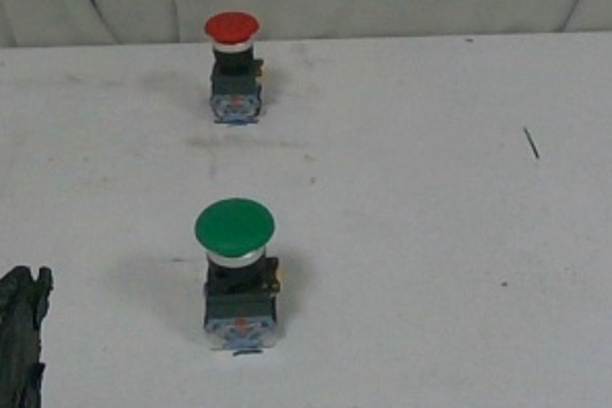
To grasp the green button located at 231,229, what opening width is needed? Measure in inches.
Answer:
~1.4 inches
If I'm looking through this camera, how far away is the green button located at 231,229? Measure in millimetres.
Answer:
~387 millimetres
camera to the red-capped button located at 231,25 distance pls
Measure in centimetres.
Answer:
~57.4 centimetres
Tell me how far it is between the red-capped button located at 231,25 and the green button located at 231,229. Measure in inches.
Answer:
~8.6 inches
